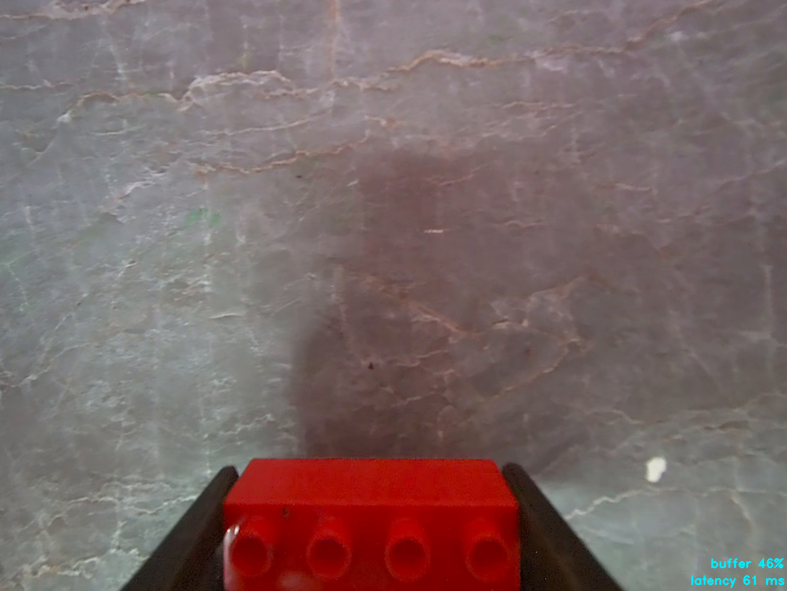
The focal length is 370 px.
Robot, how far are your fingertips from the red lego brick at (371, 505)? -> It measures 2.4 cm.
